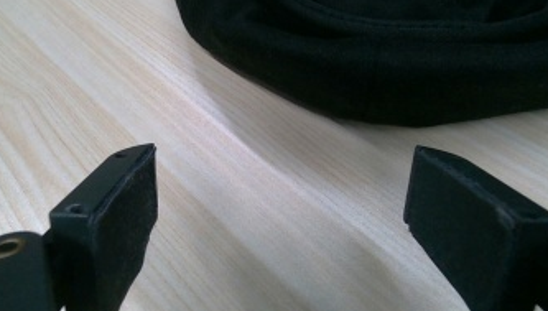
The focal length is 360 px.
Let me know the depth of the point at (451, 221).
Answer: 8.2 cm
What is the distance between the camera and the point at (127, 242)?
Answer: 7.5 cm
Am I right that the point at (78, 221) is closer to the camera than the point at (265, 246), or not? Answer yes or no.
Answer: yes
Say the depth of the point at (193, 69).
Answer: 16.8 cm
